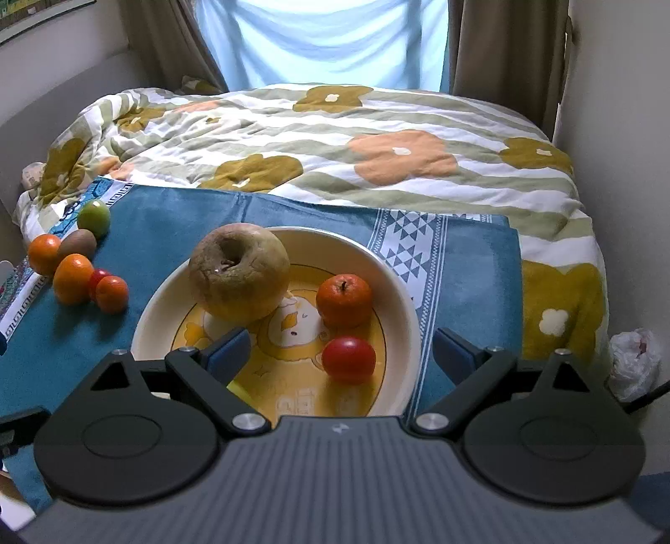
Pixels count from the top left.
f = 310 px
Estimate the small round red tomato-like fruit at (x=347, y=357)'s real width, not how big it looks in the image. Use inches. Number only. 1.3
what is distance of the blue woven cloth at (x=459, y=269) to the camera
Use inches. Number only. 10.0
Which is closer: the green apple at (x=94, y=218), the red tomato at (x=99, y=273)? red tomato
